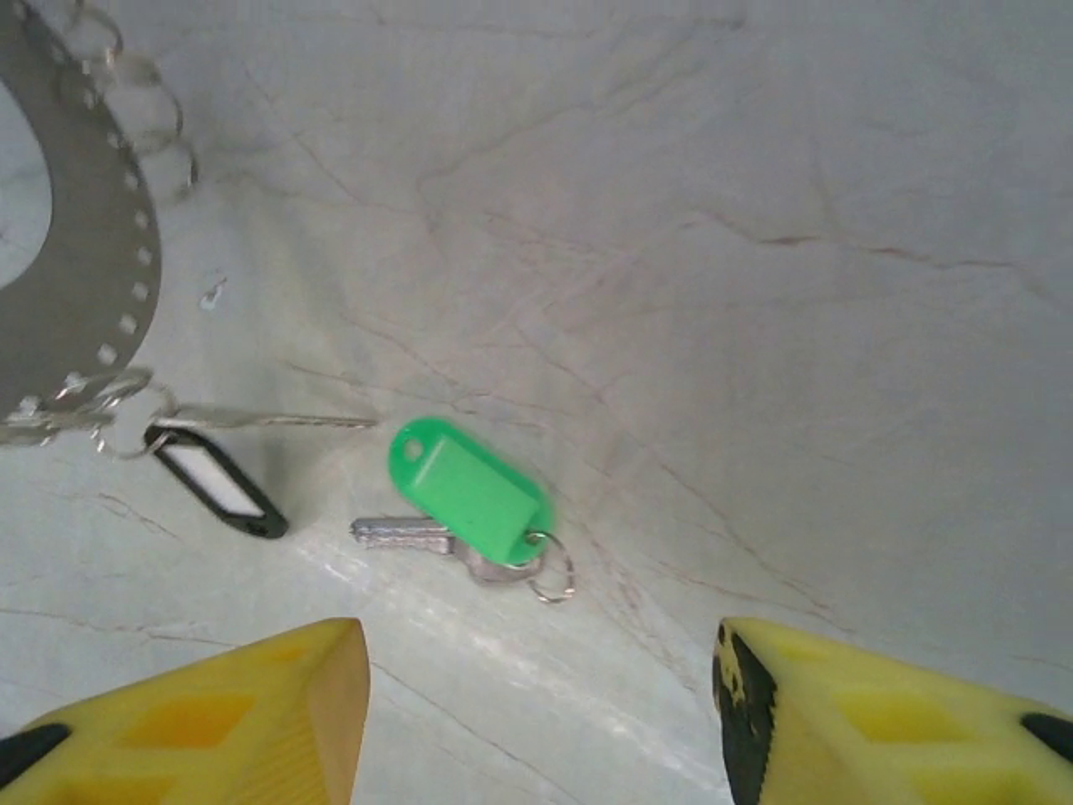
What's the bright green plastic tag's width? A rough figure will do.
Around 21 mm, I'd say.
Before I go further, how long is the bright green plastic tag? A rough figure will do.
It's 49 mm long.
What's the distance to the bright green plastic tag from the camera position? A rough figure will do.
About 169 mm from the camera.
